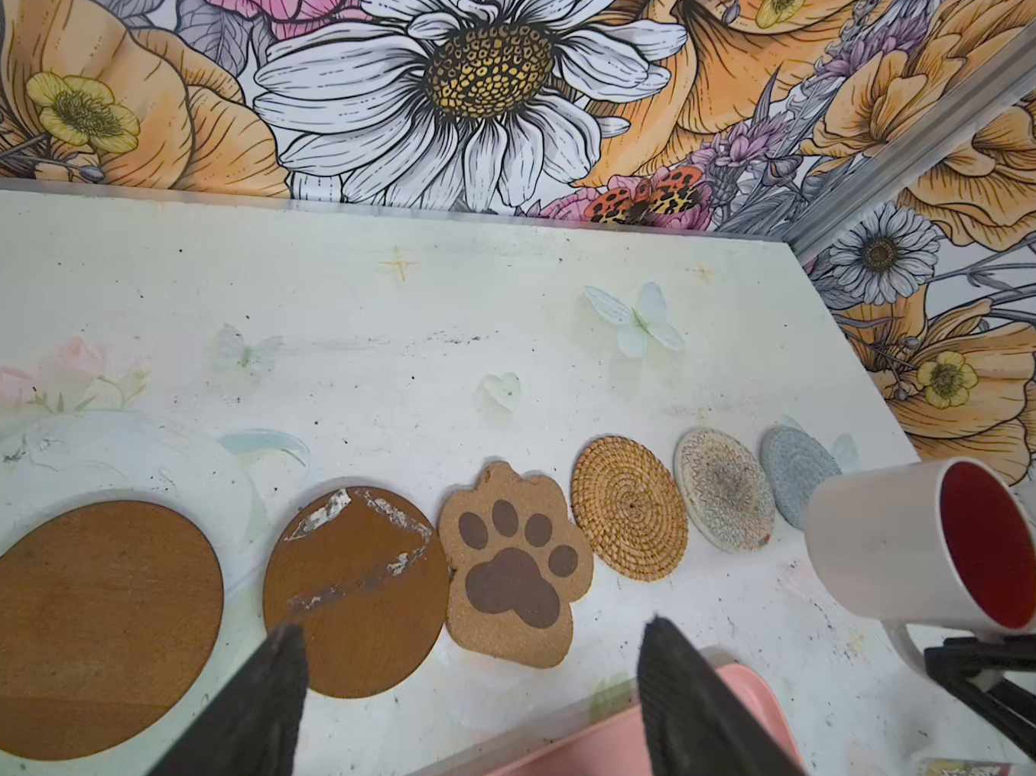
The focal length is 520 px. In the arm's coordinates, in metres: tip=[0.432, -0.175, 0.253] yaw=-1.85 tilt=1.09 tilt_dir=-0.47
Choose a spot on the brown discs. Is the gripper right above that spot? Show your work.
Brown discs: at (355, 586)
Going straight down, the gripper lands at: (315, 710)
Error right in the picture ≈ 0.012 m
Error up in the picture ≈ 0.057 m
Picture right, in the arm's axes = (cos(yaw), sin(yaw)) = (cos(-1.85), sin(-1.85)) = (-0.276, -0.961)
Picture up, in the arm's axes = (-sin(yaw), cos(yaw)) = (0.961, -0.276)
Move = error right * picture right + error up * picture up = 0.012 * (-0.276, -0.961) + 0.057 * (0.961, -0.276) = (0.051, -0.027) m
Target = tip + move = (0.432, -0.175) + (0.051, -0.027) = (0.483, -0.202) m
Length of the move = sqrt(0.051^2 + (-0.027)^2) = 0.058 m
Lined up (within 0.02 m)? 0.058 >= 0.02, so no
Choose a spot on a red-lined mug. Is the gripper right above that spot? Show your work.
Red-lined mug: at (912, 546)
Going straight down, the gripper lands at: (315, 710)
Error right in the picture ≈ 0.275 m
Error up in the picture ≈ 0.062 m
Picture right, in the arm's axes = (cos(yaw), sin(yaw)) = (cos(-1.85), sin(-1.85)) = (-0.276, -0.961)
Picture up, in the arm's axes = (-sin(yaw), cos(yaw)) = (0.961, -0.276)
Move = error right * picture right + error up * picture up = 0.275 * (-0.276, -0.961) + 0.062 * (0.961, -0.276) = (-0.016, -0.281) m
Target = tip + move = (0.432, -0.175) + (-0.016, -0.281) = (0.416, -0.456) m
Length of the move = sqrt((-0.016)^2 + (-0.281)^2) = 0.281 m
Lined up (within 0.02 m)? 0.281 >= 0.02, so no
